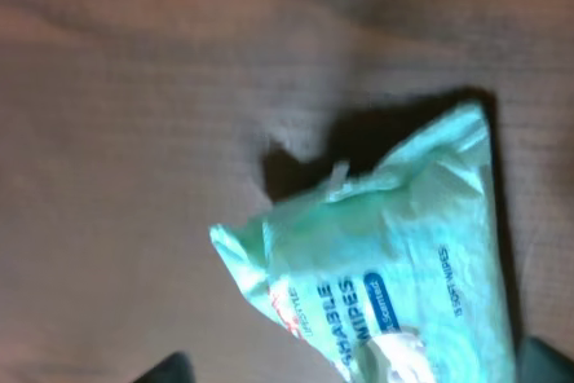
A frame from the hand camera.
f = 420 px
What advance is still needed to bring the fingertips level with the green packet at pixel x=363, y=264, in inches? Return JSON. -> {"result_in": 0.7}
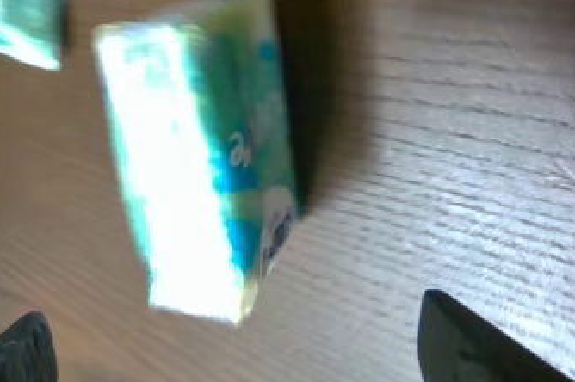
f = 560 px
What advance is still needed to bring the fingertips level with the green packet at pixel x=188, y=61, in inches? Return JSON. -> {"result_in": 1.8}
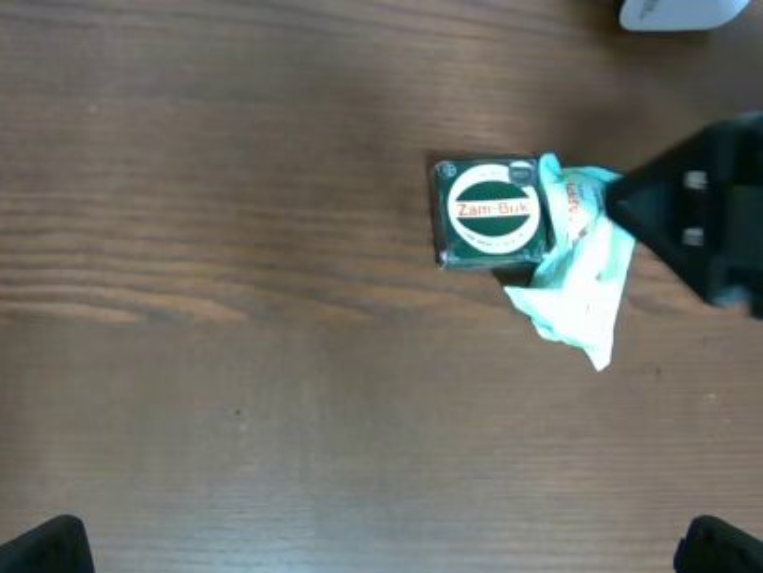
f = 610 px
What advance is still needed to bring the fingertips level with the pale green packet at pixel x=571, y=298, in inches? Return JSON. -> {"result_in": 9.9}
